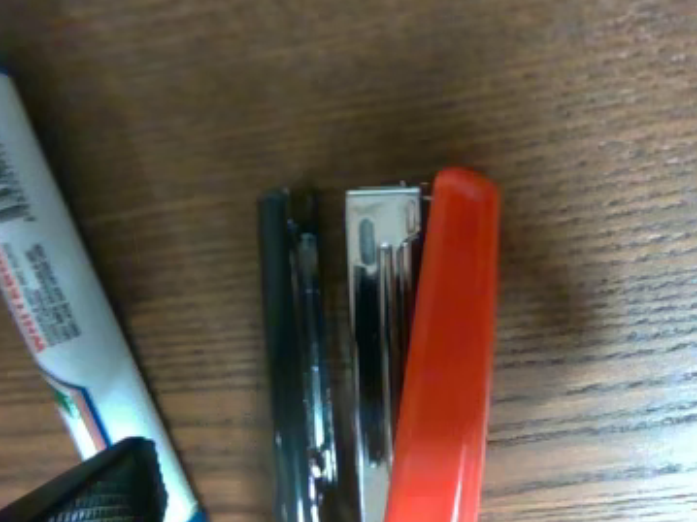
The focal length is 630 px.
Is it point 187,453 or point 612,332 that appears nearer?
point 612,332

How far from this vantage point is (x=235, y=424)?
0.446ft

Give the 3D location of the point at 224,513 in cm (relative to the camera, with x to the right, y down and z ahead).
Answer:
(-2.6, 5.4, 14.1)

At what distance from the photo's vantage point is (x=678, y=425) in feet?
0.38

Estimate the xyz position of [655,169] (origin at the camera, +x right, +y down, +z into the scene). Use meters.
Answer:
(0.056, -0.017, 0.108)

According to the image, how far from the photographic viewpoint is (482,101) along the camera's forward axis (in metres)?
0.11

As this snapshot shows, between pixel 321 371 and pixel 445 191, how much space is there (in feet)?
0.15

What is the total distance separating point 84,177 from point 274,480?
0.07 meters

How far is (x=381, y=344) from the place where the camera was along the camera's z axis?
0.11 meters

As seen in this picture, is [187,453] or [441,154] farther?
[187,453]

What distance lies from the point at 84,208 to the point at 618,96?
0.11 metres

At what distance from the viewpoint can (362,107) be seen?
0.12 m

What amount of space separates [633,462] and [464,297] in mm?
54

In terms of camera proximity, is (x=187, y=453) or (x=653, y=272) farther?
(x=187, y=453)

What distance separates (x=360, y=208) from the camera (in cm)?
10.7

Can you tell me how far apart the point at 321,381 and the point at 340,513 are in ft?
0.08

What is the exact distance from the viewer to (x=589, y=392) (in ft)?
0.39

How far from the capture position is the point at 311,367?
4.94 inches

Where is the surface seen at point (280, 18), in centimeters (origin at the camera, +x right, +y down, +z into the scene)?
(-1.2, -4.5, 11.9)

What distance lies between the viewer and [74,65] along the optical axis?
0.13 meters
